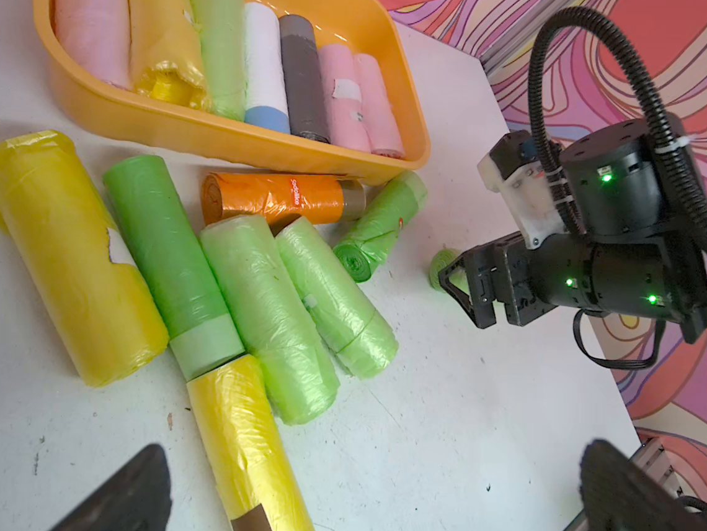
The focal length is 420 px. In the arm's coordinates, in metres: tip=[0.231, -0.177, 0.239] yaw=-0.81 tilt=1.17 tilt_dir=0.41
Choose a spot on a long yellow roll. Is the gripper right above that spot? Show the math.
Long yellow roll: at (253, 480)
Going straight down, the gripper lands at: (129, 504)
Gap right in the image ≈ 0.058 m
Gap up in the image ≈ 0.011 m
Image right, in the arm's axes = (cos(yaw), sin(yaw)) = (cos(-0.81), sin(-0.81)) = (0.689, -0.724)
Image up, in the arm's axes = (-sin(yaw), cos(yaw)) = (0.724, 0.689)
Move = gap right × image right + gap up × image up = 0.058 × (0.689, -0.724) + 0.011 × (0.724, 0.689) = (0.048, -0.034) m
New position = tip + move = (0.231, -0.177) + (0.048, -0.034) = (0.279, -0.211) m
Distance to move = √(0.048² + (-0.034)²) = 0.059 m
Lined up (within 0.02 m)? 0.059 ≥ 0.02, so no
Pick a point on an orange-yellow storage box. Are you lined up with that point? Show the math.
Orange-yellow storage box: at (159, 125)
Going straight down, the gripper lands at: (129, 504)
Gap right in the image ≈ -0.053 m, after correcting for the viewing angle (in raw pixels, the point is right of the landing spot)
Gap up in the image ≈ 0.212 m
Image right, in the arm's axes = (cos(yaw), sin(yaw)) = (cos(-0.81), sin(-0.81)) = (0.689, -0.724)
Image up, in the arm's axes = (-sin(yaw), cos(yaw)) = (0.724, 0.689)
Move = gap right × image right + gap up × image up = -0.053 × (0.689, -0.724) + 0.212 × (0.724, 0.689) = (0.117, 0.184) m
New position = tip + move = (0.231, -0.177) + (0.117, 0.184) = (0.348, 0.007) m
Distance to move = √(0.117² + 0.184²) = 0.218 m
Lined up (within 0.02 m)? 0.218 ≥ 0.02, so no
